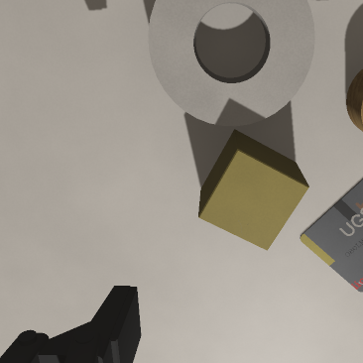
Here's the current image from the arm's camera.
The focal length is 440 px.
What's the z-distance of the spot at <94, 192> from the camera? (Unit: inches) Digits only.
9.1
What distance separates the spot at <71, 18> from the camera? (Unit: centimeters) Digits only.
20.3
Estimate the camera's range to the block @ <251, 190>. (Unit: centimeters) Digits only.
18.6
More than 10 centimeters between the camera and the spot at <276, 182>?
Yes
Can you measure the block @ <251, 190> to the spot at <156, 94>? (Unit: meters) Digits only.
0.066
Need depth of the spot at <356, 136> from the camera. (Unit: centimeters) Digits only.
21.0
